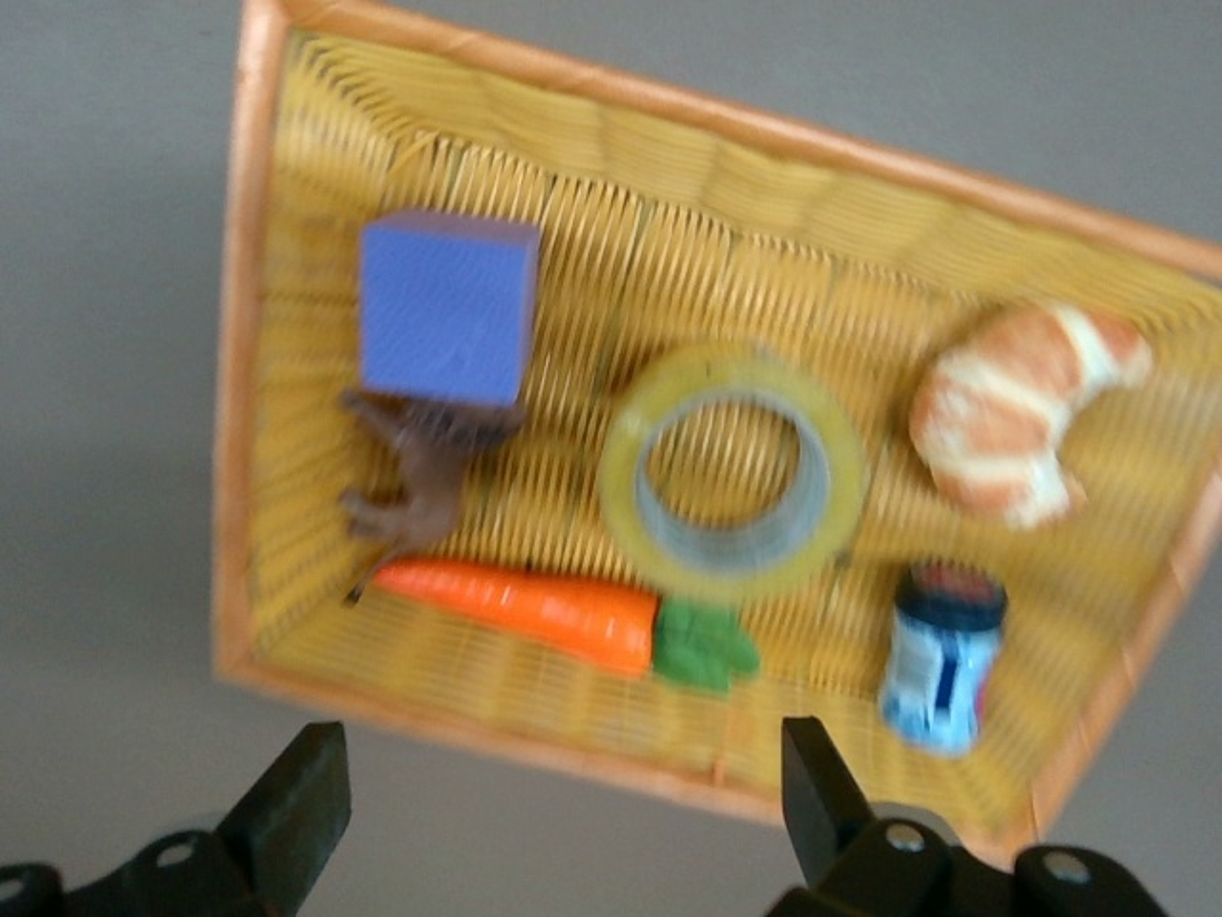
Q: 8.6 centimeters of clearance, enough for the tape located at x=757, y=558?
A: no
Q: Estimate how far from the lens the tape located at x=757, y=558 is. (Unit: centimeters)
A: 33.4 centimeters
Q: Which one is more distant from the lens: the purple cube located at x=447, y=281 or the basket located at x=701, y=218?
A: the basket
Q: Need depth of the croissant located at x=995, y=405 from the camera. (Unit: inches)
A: 11.6 inches
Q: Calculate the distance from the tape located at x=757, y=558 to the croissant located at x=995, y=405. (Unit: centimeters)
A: 11.7 centimeters
